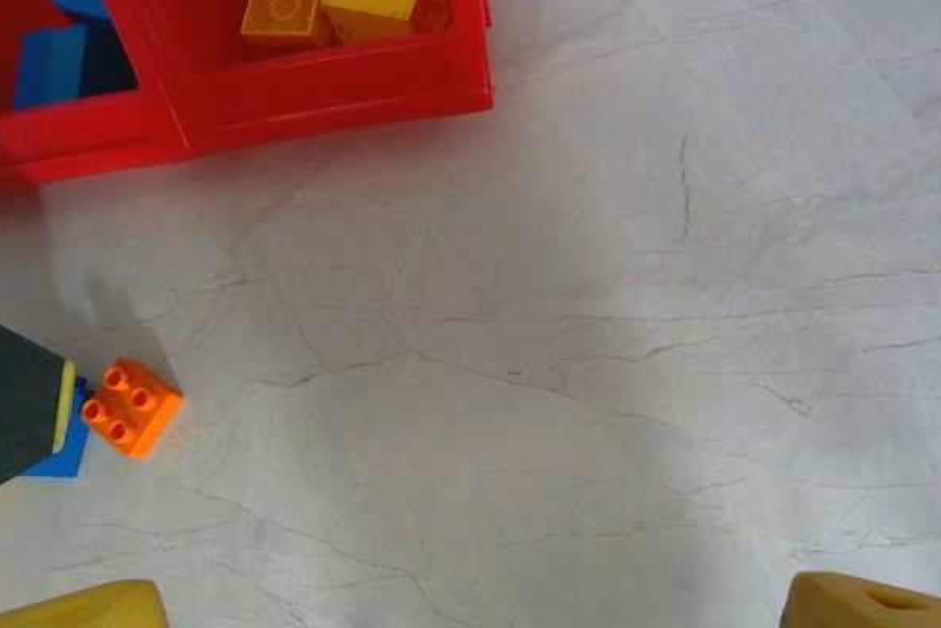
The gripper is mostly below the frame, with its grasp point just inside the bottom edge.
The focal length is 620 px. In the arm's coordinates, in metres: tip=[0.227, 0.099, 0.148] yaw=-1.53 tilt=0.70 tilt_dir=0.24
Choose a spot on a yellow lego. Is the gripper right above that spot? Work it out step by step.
Yellow lego: at (277, 19)
Where the gripper would land: (533, 556)
Error right in the image: about -0.097 m
Error up in the image: about 0.219 m
Image right, in the arm's axes = (cos(yaw), sin(yaw)) = (cos(-1.53), sin(-1.53)) = (0.041, -0.999)
Image up, in the arm's axes = (-sin(yaw), cos(yaw)) = (0.999, 0.041)
Move = error right * image right + error up * image up = -0.097 * (0.041, -0.999) + 0.219 * (0.999, 0.041) = (0.215, 0.106) m
New position = tip + move = (0.227, 0.099) + (0.215, 0.106) = (0.442, 0.205) m
Length of the move = sqrt(0.215^2 + 0.106^2) = 0.240 m
Lined up (within 0.02 m)? 0.240 >= 0.02, so no
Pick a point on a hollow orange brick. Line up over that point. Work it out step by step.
Hollow orange brick: at (133, 405)
Where the gripper would land: (533, 556)
Error right in the image: about -0.160 m
Error up in the image: about 0.060 m
Image right, in the arm's axes = (cos(yaw), sin(yaw)) = (cos(-1.53), sin(-1.53)) = (0.041, -0.999)
Image up, in the arm's axes = (-sin(yaw), cos(yaw)) = (0.999, 0.041)
Move = error right * image right + error up * image up = -0.160 * (0.041, -0.999) + 0.060 * (0.999, 0.041) = (0.053, 0.162) m
New position = tip + move = (0.227, 0.099) + (0.053, 0.162) = (0.280, 0.261) m
Length of the move = sqrt(0.053^2 + 0.162^2) = 0.170 m
Lined up to begin with (within 0.02 m)? 0.170 >= 0.02, so no
